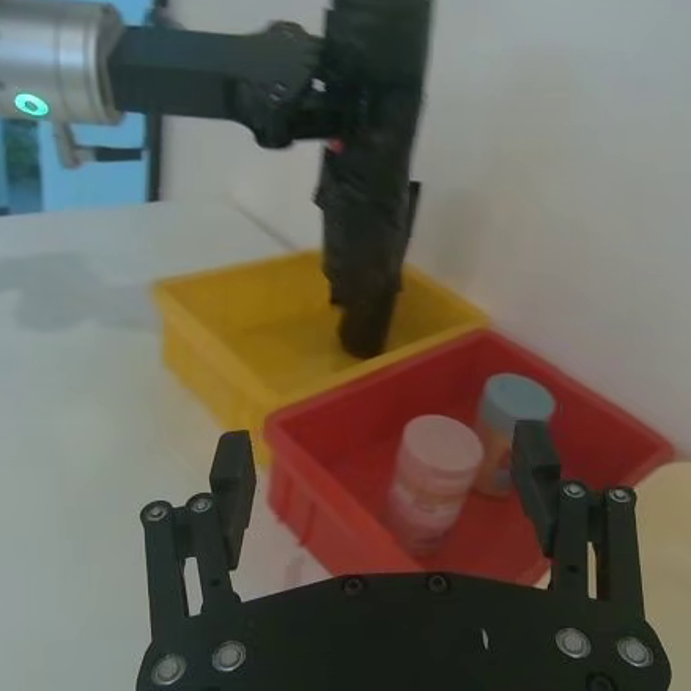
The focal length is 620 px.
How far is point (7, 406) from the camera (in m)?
0.442
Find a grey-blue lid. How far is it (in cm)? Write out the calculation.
Position in the image: (513, 399)
Endpoints: (484, 391), (547, 419)
Size in pixels = sqrt((547 - 484)**2 + (419 - 391)**2) = 69 px
Real size ~ 4.5 cm
Distance = focal length * real size / size in pixels = 620 * 4.5 / 69 = 40.4 cm
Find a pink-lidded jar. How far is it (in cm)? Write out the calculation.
Position in the image: (441, 454)
Endpoints: (396, 472), (465, 499)
Size in pixels = sqrt((465 - 396)**2 + (499 - 472)**2) = 74 px
Real size ~ 4.4 cm
Distance = focal length * real size / size in pixels = 620 * 4.4 / 74 = 36.9 cm
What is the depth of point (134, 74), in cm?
28.6
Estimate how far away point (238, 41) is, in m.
0.303
